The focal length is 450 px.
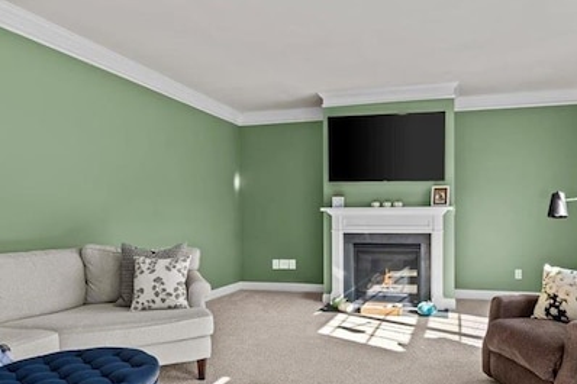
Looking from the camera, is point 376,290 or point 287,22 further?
point 376,290

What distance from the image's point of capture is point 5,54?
3.55 m

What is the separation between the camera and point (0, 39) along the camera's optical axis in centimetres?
353

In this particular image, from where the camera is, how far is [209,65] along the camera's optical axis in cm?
461

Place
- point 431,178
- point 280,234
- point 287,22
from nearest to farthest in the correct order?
point 287,22 < point 431,178 < point 280,234

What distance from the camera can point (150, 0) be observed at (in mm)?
3289

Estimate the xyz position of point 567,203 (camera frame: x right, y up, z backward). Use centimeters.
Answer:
(334, -13, -504)

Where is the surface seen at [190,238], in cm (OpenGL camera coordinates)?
(-110, -55, -543)

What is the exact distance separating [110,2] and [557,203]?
12.4ft

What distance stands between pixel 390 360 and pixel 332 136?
9.87ft

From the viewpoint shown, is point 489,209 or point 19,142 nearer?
point 19,142

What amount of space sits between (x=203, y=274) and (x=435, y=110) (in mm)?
3358

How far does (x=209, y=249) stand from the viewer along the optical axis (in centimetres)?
579

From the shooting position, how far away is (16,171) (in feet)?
11.8

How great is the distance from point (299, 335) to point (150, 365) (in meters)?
2.16

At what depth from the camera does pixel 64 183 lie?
396 centimetres

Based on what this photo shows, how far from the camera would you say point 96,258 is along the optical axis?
3625 millimetres

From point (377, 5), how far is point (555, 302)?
2.31m

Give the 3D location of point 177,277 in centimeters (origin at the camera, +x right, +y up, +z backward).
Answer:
(-78, -62, -336)

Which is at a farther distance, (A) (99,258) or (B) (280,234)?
(B) (280,234)

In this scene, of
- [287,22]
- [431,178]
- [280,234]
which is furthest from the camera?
[280,234]

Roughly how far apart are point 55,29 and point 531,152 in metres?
4.94

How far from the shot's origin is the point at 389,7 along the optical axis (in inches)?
127
